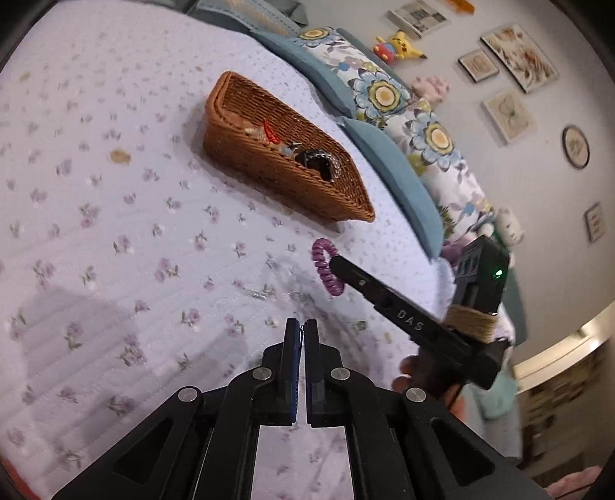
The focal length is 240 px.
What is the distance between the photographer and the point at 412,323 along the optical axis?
0.152 meters

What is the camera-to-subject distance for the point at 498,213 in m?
1.035

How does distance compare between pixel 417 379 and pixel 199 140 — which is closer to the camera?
pixel 417 379

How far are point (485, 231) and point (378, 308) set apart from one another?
49.62 inches

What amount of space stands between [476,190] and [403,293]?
84.2cm

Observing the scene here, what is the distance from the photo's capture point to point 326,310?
259 mm

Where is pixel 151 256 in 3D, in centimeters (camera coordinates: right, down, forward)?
(-10.6, 0.3, 13.9)

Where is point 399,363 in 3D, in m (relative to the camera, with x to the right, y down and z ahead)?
(0.139, 0.167, 0.313)

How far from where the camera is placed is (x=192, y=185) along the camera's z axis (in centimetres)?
20.0

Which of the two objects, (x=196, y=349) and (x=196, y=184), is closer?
(x=196, y=349)

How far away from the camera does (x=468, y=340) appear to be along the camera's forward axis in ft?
0.467

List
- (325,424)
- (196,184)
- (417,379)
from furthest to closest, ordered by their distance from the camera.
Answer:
(196,184), (417,379), (325,424)

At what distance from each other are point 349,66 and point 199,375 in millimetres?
1270

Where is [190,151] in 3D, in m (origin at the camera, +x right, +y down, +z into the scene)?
(-0.124, -0.106, 0.218)

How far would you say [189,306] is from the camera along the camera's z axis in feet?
0.477

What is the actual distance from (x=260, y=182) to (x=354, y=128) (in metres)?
0.665

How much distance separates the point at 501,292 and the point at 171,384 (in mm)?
238

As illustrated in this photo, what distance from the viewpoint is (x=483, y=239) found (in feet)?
0.517

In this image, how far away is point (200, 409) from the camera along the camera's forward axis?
54mm

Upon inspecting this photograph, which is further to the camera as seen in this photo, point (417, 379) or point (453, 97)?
point (453, 97)

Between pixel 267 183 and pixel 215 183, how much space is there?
3.29 inches

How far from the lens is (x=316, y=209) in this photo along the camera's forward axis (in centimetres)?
35.0

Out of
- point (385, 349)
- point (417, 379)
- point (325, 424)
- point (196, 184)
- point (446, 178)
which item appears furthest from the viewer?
point (446, 178)
